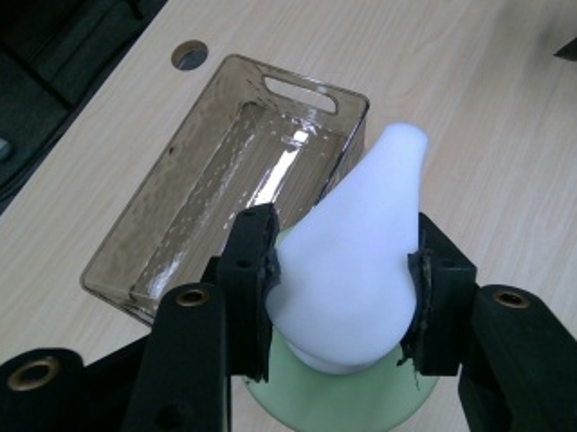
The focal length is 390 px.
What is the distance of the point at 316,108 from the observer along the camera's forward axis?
40.5 cm

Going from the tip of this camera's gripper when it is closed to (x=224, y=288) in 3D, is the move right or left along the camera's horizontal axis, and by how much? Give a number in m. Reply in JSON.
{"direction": "left", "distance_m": 0.024}

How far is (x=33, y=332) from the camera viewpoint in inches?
15.70

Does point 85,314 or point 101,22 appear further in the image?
point 101,22

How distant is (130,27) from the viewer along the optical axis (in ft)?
4.541

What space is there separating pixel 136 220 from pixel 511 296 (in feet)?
1.129

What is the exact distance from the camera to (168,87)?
0.484 metres

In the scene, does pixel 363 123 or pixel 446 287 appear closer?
pixel 446 287

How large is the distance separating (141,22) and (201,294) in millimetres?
1574

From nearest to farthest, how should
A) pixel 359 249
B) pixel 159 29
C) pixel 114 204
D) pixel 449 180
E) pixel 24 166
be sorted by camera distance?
pixel 359 249
pixel 449 180
pixel 114 204
pixel 159 29
pixel 24 166

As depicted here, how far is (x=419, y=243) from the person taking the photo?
9.5 centimetres

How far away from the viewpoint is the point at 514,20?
1.480 feet

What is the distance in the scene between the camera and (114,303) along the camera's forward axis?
0.325 metres

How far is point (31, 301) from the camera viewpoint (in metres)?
0.411

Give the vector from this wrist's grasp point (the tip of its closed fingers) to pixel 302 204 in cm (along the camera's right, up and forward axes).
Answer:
(0.2, 1.9, 29.2)

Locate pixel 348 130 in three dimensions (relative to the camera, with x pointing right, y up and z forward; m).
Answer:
(0.064, 0.090, 0.410)

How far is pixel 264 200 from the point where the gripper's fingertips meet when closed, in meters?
0.303

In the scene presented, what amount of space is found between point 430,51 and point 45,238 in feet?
1.594

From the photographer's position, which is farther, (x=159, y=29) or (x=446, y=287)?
(x=159, y=29)

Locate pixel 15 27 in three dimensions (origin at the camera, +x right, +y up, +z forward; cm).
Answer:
(-102.4, 70.7, 146.0)

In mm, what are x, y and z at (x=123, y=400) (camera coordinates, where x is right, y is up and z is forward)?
(-27, -30, 63)

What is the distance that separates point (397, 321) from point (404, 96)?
0.396 meters

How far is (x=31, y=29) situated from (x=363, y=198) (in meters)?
1.795

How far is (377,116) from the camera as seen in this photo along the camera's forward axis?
42.9cm

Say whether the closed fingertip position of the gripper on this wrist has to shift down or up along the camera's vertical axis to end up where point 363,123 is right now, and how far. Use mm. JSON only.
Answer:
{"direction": "up", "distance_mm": 90}

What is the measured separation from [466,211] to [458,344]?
0.330 meters

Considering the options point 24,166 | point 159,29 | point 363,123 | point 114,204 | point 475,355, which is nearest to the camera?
point 475,355
